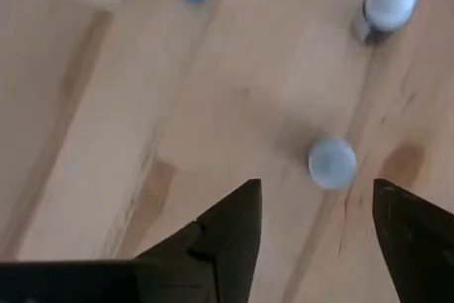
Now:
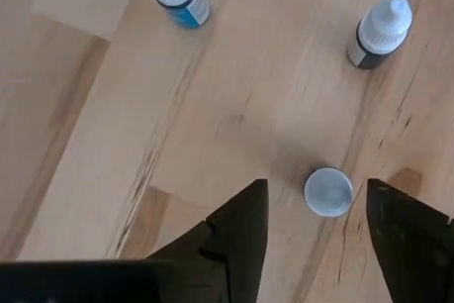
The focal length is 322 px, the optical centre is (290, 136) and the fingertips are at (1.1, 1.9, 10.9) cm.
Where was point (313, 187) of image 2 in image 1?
[317, 160]
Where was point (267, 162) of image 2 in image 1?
[271, 137]
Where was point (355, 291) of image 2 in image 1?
[355, 263]
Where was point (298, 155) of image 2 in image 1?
[301, 131]
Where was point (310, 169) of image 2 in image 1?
[314, 143]
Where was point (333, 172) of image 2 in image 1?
[337, 147]
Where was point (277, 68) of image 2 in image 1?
[282, 43]
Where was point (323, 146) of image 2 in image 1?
[327, 121]
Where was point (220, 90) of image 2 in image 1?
[224, 66]
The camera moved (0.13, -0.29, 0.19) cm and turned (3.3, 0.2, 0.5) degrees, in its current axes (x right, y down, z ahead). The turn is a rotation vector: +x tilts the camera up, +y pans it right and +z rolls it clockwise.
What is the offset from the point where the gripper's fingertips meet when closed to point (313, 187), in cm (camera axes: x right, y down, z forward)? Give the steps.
Match in image 1: (317, 160)
Lens distortion: small, but there's too little parallax to triangulate reliably
Depth by eye ≈ 11.2 cm
Right of the camera = (x − centre x) × depth / focal length = (313 − 290) × 11.2 / 322 = 0.8 cm
Down from the camera = (y − centre y) × depth / focal length = (187 − 136) × 11.2 / 322 = 1.8 cm
Offset = (right, down, depth) − fingertips = (0.8, 1.8, 11.2) − (1.1, 1.9, 10.9) = (-0.3, -0.1, 0.3) cm
If I closed now, would that point be between the fingertips? yes
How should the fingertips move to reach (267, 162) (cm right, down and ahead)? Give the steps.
Match in image 1: (271, 137)
Lens distortion: small
Corrected for the turn = (271, 137) rotated by (-3.3, -0.2, -0.5) degrees = (270, 156)
Parallax in y = 156 − 162 = -6 px, too small to triangulate
Depth by eye ≈ 15.0 cm
Right of the camera = (x − centre x) × depth / focal length = (267 − 290) × 15.0 / 322 = -1.1 cm
Down from the camera = (y − centre y) × depth / focal length = (162 − 136) × 15.0 / 322 = 1.2 cm
Offset = (right, down, depth) − fingertips = (-1.1, 1.2, 15.0) − (1.1, 1.9, 10.9) = (-2.2, -0.7, 4.1) cm
If I closed now, would that point be between the fingertips? no
